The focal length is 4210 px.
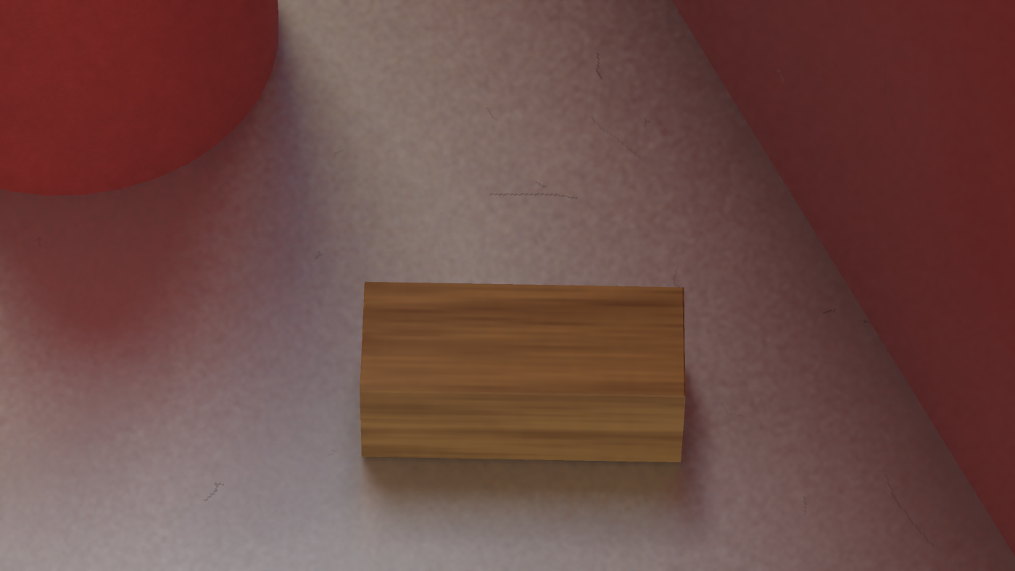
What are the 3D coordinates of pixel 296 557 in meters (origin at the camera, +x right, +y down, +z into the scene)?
(-0.039, 0.051, 0.788)

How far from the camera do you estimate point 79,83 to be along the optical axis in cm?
81.4

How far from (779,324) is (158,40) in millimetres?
133

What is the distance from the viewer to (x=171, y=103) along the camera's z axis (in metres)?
0.829

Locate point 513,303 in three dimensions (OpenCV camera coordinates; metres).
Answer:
(0.001, 0.004, 0.798)

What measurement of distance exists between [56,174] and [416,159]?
72mm

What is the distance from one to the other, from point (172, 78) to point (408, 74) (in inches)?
2.32

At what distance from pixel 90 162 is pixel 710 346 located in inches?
5.04

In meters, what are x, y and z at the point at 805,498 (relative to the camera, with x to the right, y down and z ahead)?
(0.056, 0.040, 0.797)

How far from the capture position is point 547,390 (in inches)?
30.93

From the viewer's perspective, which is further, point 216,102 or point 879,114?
point 216,102

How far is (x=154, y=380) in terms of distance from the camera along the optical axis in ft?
2.666

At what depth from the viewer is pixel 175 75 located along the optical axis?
823 mm

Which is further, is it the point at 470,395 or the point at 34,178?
the point at 34,178

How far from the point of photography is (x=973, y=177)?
2.454ft

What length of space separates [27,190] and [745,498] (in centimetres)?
15.8

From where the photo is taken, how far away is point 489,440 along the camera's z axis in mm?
797

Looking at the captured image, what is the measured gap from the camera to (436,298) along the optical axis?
799 millimetres

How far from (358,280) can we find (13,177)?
2.85 inches

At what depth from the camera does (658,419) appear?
0.791 m
